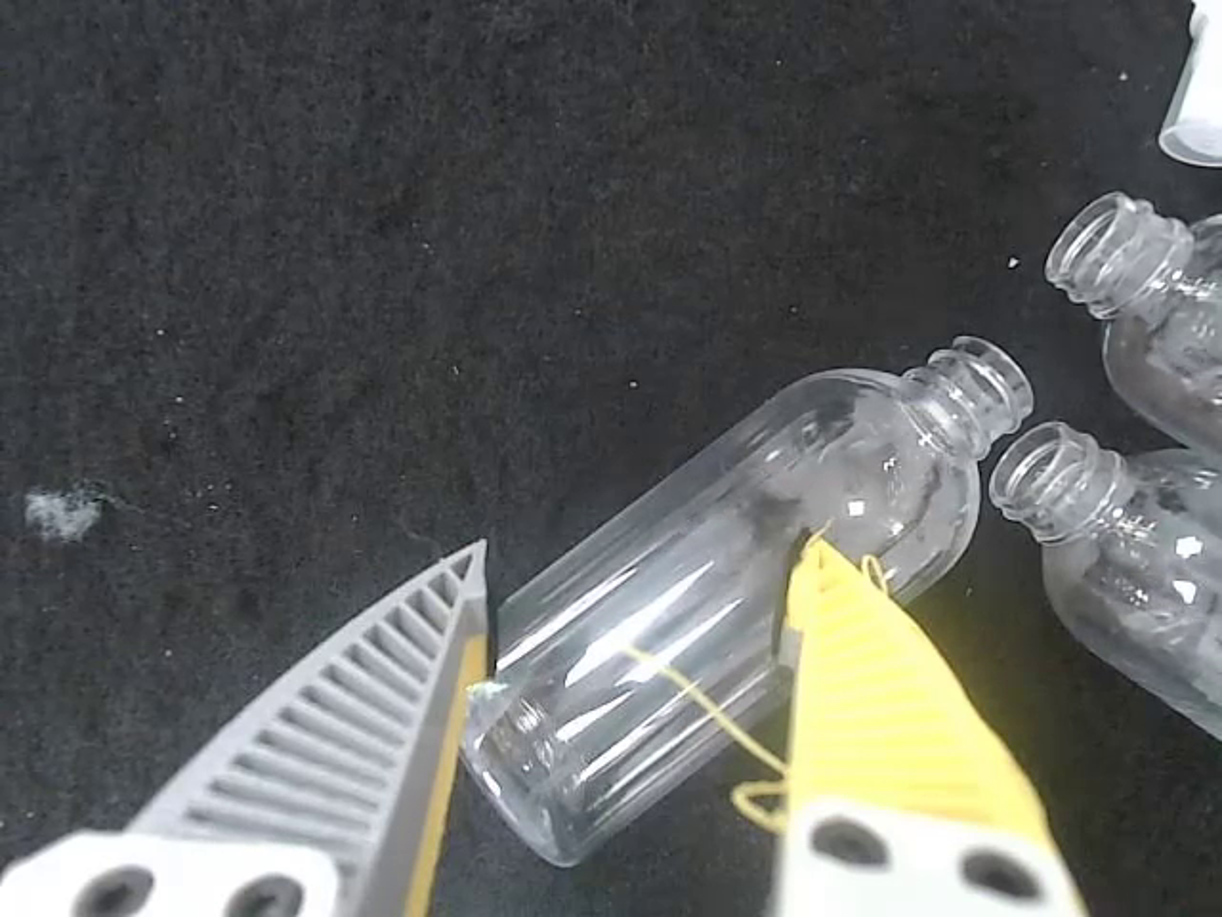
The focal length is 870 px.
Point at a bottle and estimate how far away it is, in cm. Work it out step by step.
Pixel: (863, 457)
Edges: (479, 782), (1010, 361)
Size in pixels = sqrt((1010 - 479)^2 + (782 - 361)^2) = 678 px
True size: about 11.4 cm
Depth = focal length * true size / size in pixels = 870 * 11.4 / 678 = 14.6 cm
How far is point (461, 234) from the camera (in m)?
0.171
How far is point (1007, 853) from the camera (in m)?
0.075
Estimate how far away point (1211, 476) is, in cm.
14.9
